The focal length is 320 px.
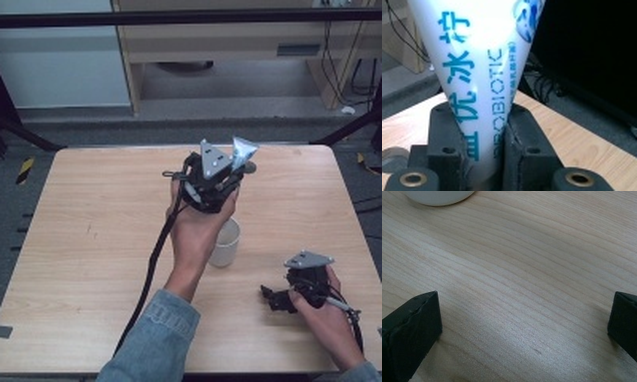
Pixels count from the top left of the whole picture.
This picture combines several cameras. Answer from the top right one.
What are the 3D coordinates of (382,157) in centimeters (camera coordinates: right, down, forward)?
(-17.2, 8.4, 41.4)

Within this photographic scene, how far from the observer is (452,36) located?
83mm

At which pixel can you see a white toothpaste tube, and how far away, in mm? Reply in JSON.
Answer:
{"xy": [479, 27], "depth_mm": 83}

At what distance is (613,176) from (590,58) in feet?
3.556

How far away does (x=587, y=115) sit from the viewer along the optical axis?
1669mm

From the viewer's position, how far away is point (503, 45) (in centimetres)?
8.6

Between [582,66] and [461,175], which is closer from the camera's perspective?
[461,175]

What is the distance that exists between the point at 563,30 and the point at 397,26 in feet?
2.573

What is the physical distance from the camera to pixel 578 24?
1435mm

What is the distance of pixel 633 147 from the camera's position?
59.06 inches

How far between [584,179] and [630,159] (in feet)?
1.348

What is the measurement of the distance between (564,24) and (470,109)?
1449 millimetres

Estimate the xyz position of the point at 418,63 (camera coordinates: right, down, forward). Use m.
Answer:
(-0.479, -0.171, 1.663)

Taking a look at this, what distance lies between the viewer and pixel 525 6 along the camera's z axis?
0.086 m

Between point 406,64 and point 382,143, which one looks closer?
point 382,143

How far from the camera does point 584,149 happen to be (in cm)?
46.4

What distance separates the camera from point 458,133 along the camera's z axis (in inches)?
3.37

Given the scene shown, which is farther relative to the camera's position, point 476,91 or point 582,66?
point 582,66
